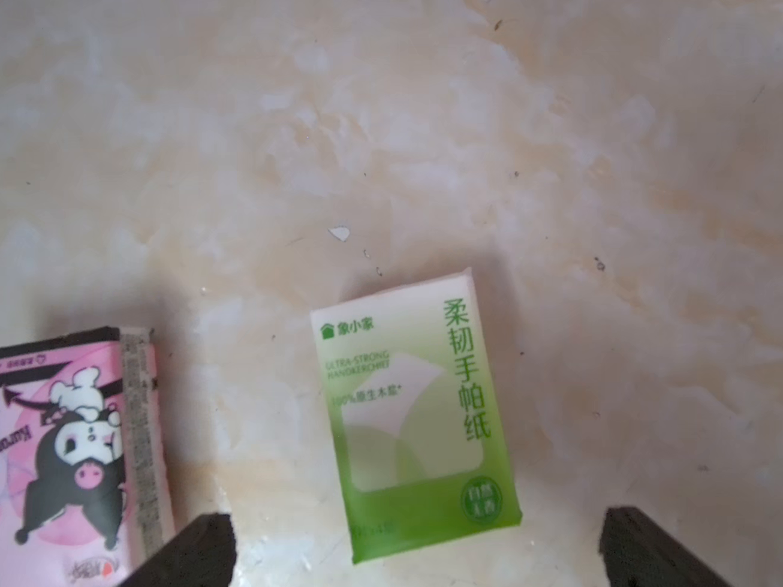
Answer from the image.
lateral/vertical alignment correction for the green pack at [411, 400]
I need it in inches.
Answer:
left by 0.0; up by 0.4
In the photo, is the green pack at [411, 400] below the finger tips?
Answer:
no
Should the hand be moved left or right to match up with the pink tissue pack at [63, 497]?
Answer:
left
